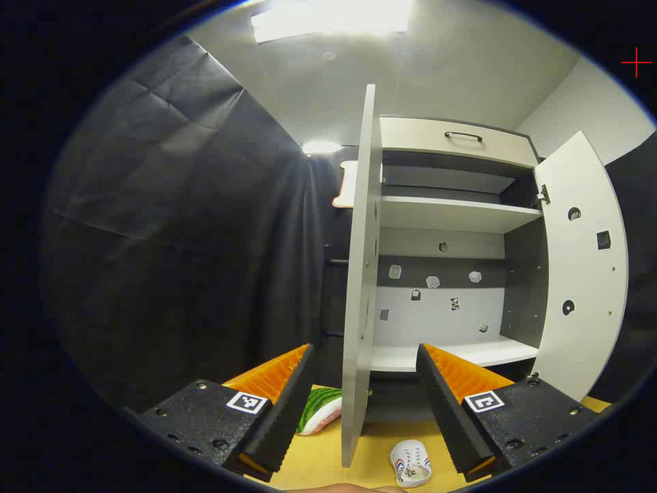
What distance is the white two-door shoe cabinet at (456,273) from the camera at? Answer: 26.1 inches
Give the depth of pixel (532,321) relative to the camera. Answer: 14.6 inches
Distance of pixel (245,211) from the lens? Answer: 28.4 inches
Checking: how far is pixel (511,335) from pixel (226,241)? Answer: 39.1 inches
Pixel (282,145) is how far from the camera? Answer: 36.1 inches
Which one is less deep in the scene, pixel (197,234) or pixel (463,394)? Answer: pixel (463,394)
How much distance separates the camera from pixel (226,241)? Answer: 25.0 inches
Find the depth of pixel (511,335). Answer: 18.7 inches
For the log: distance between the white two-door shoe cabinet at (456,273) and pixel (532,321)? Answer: 13.4 inches
